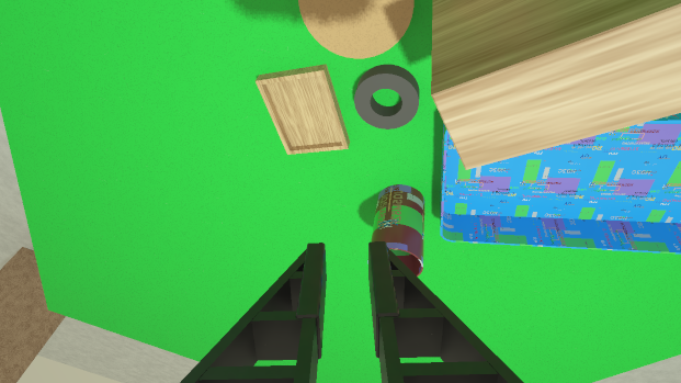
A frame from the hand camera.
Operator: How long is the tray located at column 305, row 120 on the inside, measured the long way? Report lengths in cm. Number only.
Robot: 8.8
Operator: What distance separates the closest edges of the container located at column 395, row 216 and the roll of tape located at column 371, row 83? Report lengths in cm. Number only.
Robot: 9.7
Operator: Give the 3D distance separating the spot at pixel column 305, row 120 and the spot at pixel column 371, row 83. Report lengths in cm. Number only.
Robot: 9.6
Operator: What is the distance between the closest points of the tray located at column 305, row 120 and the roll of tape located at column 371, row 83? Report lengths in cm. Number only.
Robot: 2.3
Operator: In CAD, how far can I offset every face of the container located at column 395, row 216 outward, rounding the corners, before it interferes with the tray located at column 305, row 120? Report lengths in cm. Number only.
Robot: 8.1
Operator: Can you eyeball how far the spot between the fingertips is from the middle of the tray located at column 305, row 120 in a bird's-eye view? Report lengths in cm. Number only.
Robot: 16.5
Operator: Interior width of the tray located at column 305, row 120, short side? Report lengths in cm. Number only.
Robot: 6.5
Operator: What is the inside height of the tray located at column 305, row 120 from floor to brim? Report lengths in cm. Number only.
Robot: 0.8
